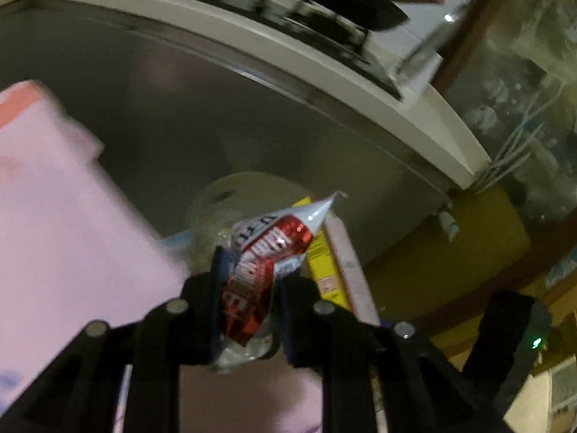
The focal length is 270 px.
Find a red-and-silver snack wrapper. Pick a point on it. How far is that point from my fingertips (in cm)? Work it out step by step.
Where the fingertips would meet: pixel (248, 264), depth ~ 13.1 cm
Red-and-silver snack wrapper: pixel (269, 244), depth ~ 9.7 cm
Forward = object depth - fingertip depth = 9.7 - 13.1 = -3.4 cm
Right of the fingertips ~ 0.8 cm
Down from the fingertips ~ -1.7 cm
Distance = sqrt(forward**2 + right**2 + down**2) = sqrt((-3.4)**2 + 0.8**2 + (-1.7)**2) = 3.9 cm
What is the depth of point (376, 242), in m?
0.596
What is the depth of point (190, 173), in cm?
60.4
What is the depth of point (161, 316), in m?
0.069
